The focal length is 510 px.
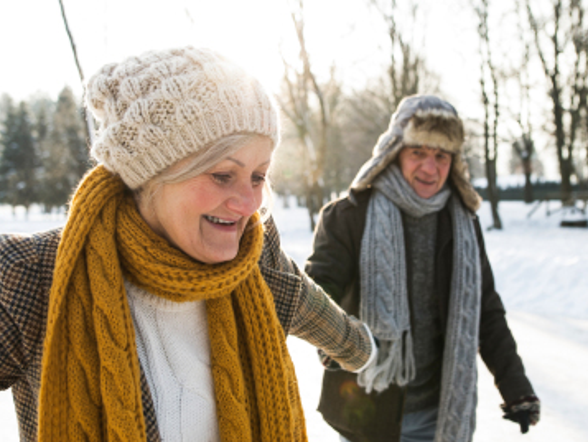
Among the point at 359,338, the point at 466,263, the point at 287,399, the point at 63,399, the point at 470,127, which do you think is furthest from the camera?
the point at 470,127

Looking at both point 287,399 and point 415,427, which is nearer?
point 287,399

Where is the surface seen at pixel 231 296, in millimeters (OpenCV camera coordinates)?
(-159, 191, 1299)

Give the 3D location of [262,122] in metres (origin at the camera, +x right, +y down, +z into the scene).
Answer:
(-0.07, -0.22, 1.16)

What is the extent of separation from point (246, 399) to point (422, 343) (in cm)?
121

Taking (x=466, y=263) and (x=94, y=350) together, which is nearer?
(x=94, y=350)

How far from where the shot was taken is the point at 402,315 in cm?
212

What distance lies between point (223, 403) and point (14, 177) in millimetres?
39712

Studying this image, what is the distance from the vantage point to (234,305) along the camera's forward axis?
4.26ft

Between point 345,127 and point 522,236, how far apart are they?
15000mm

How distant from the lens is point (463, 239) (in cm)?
220

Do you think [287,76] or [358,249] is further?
[287,76]

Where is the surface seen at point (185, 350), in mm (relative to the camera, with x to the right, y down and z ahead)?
(-252, 300, 1178)

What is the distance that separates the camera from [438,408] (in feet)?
7.13

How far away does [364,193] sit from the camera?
2356mm

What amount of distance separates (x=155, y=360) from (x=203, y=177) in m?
0.42

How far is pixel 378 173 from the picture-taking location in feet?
7.65

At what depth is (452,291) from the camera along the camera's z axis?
215 cm

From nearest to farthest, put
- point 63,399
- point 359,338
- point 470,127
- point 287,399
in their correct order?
1. point 63,399
2. point 287,399
3. point 359,338
4. point 470,127

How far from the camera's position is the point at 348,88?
1852 centimetres

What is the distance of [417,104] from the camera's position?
2230 mm

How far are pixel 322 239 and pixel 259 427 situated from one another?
1106mm

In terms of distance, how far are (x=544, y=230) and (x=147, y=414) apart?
51.3 feet
